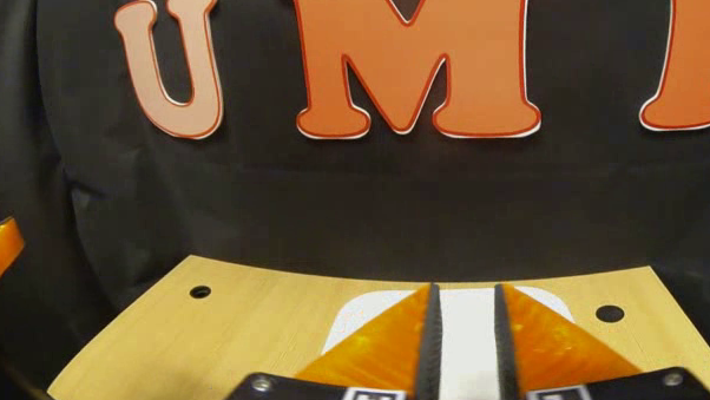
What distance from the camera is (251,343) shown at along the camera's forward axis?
636 millimetres

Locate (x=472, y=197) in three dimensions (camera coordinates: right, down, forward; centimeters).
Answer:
(17.6, -0.1, 55.4)

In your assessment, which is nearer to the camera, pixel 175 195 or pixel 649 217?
pixel 649 217

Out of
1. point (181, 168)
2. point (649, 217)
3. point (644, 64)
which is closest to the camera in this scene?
point (644, 64)

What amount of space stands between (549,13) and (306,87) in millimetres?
342

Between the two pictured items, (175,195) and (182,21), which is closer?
(182,21)

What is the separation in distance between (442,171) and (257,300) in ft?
1.614

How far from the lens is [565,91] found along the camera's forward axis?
0.411 m

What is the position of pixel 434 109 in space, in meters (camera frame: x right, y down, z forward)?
(0.103, -0.135, 0.473)

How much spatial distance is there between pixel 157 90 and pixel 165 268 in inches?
19.69

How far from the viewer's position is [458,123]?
0.473m

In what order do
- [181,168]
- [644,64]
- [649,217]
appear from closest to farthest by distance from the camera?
[644,64], [649,217], [181,168]

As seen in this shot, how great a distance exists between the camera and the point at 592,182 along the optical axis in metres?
0.485

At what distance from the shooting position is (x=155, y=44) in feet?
1.838

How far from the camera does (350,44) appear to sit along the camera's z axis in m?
0.444

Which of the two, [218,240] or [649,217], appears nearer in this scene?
[649,217]

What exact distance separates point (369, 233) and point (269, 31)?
0.397m

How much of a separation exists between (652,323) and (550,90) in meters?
0.488

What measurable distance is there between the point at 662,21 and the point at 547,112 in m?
0.216

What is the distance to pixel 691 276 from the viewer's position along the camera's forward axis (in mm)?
538

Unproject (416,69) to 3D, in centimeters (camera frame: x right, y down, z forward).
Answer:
(7.3, -18.5, 44.1)

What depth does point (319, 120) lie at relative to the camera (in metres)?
0.530

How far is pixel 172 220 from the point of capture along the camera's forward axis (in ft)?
2.620
